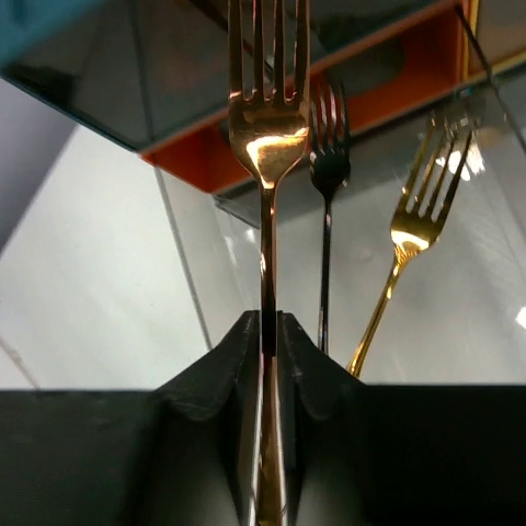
Operator: After a 2.3 inches push forward along its pointing axis, is the end effector still shy of the gold fork at (415, 230)?
Robot: yep
Operator: Verify: TCP axis passes within 1 inch of the gold fork at (415, 230).
Robot: nope
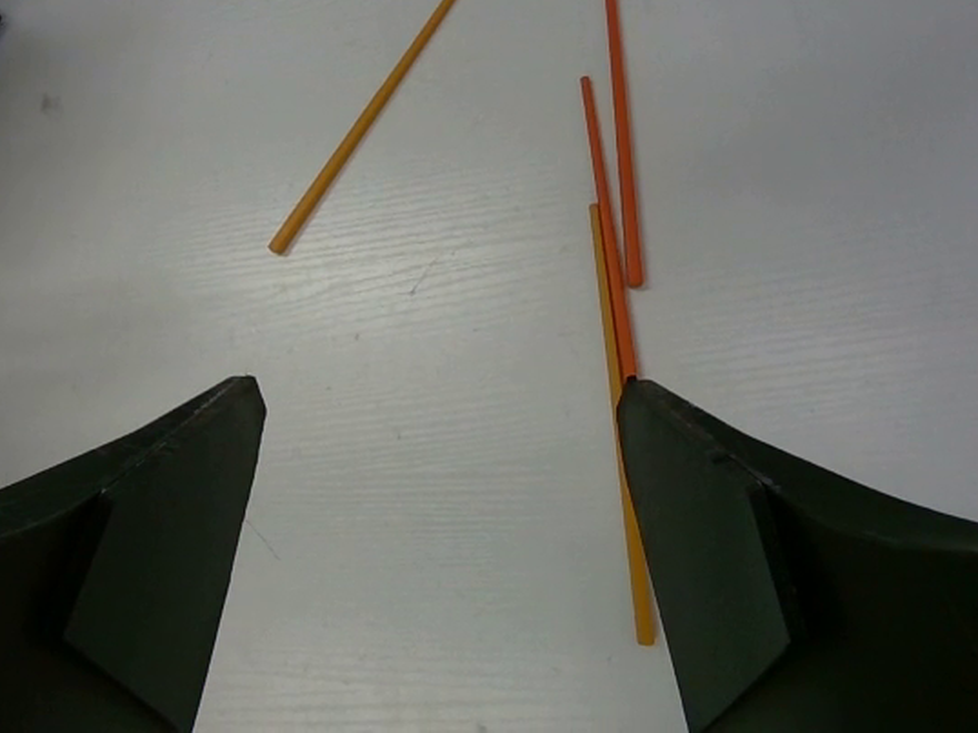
Operator: After a 20 inches push forward along its pointing axis, is the end effector still shy of the yellow-orange chopstick at (293, 222)?
Robot: nope
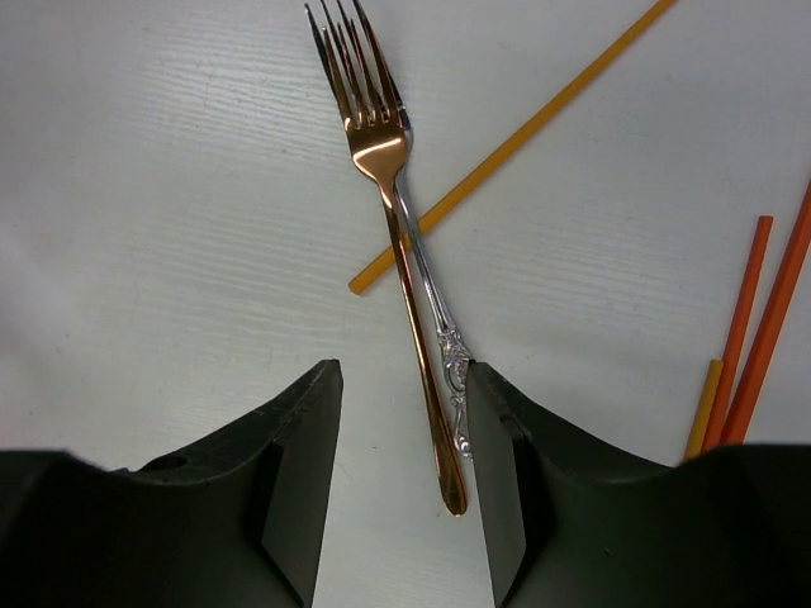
Operator: After a 3 inches push forward along its pointing axis, is the end effector still shy of the orange chopstick at (736, 336)?
Robot: nope
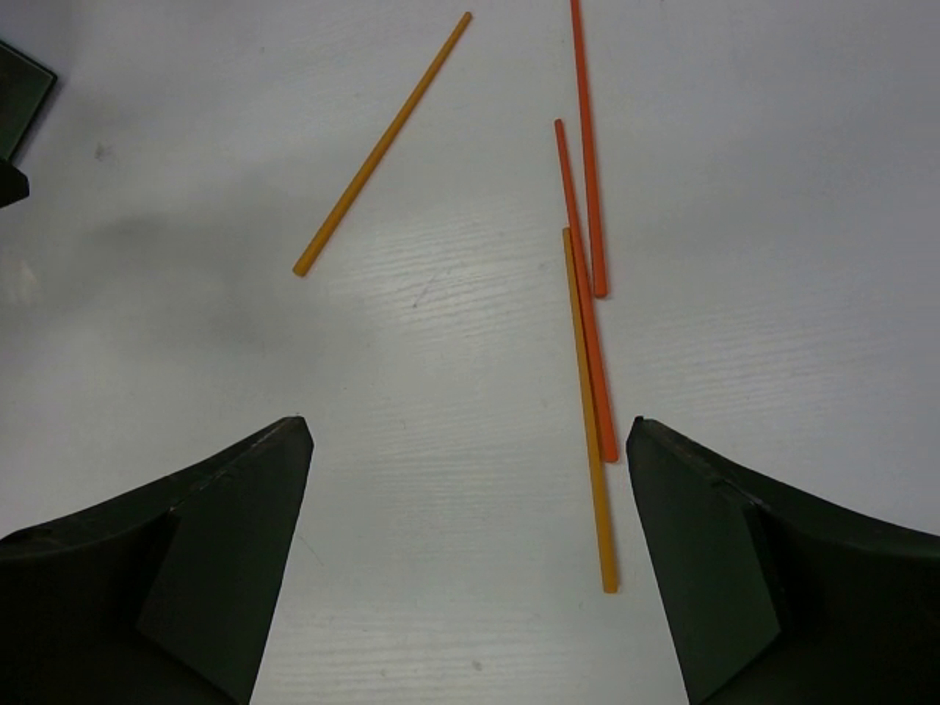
Operator: After a 10 inches push forward along its pointing axis, is the end effector still shy of the yellow-orange chopstick at (320, 238)?
Robot: nope
